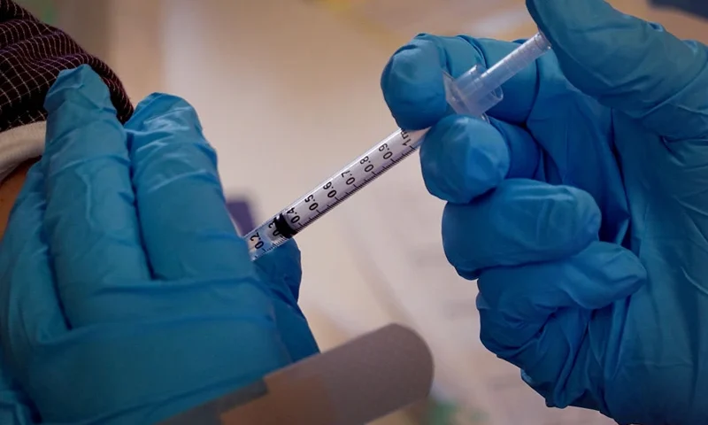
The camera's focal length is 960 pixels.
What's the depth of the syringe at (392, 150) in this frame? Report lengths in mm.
239 mm.

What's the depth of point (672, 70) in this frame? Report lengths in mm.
211 mm.

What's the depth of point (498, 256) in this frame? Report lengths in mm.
221 mm.

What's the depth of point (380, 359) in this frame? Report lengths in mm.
160 mm.

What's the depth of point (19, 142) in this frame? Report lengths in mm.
237 mm.

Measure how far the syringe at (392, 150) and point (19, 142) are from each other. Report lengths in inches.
3.6 in.

